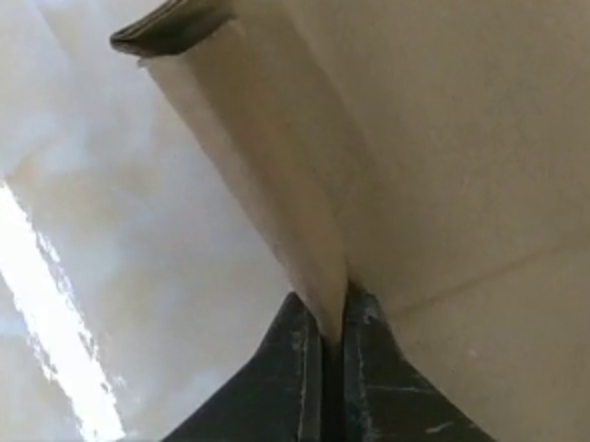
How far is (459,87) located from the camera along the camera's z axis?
14.1 centimetres

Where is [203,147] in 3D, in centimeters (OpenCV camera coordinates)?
(-1.7, -1.4, 14.8)

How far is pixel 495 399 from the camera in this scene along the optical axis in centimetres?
15.3

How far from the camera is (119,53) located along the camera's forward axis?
146mm

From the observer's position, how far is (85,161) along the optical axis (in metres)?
0.150

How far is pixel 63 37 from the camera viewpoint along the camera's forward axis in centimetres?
14.6

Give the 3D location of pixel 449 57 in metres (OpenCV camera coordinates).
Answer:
(0.028, -0.030, 0.140)

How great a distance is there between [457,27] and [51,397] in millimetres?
107

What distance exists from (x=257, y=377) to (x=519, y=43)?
79 mm

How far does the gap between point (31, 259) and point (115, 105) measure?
3.5cm

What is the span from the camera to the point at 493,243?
0.146 m

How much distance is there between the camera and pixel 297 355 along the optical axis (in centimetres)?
11.0

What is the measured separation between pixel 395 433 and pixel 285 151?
0.073 meters

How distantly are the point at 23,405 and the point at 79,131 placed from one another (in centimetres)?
5.7

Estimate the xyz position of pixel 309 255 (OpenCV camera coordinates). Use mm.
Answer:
(3, 6, 139)

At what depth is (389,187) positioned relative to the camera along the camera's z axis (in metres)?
0.146

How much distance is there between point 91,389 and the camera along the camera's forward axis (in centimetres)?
15.9

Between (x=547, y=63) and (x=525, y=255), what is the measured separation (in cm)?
3.6
